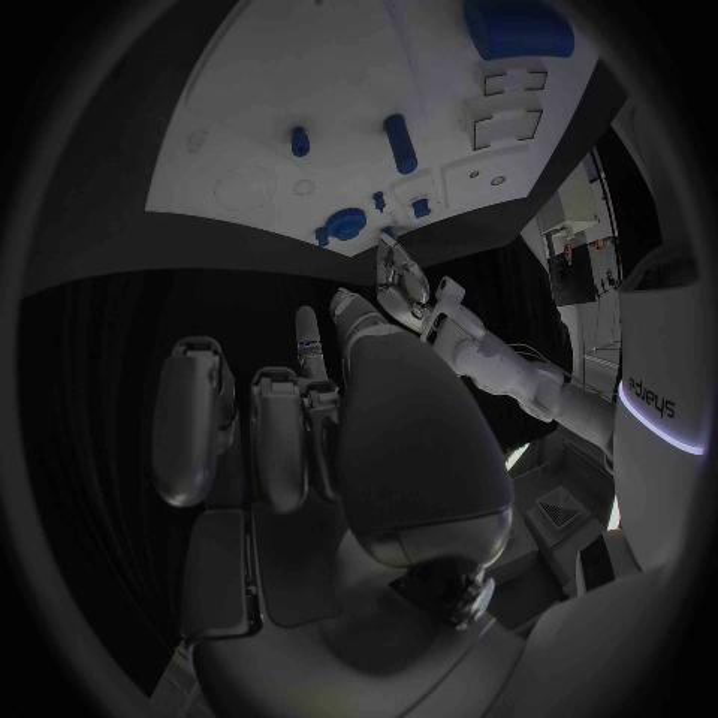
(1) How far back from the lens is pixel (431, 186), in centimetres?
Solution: About 21.4 centimetres.
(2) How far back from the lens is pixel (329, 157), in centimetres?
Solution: About 13.9 centimetres.
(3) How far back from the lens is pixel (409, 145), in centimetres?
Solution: About 11.0 centimetres.
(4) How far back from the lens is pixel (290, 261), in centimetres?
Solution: About 38.0 centimetres.
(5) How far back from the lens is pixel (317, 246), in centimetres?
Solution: About 34.6 centimetres.
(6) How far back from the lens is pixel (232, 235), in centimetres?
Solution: About 22.3 centimetres.
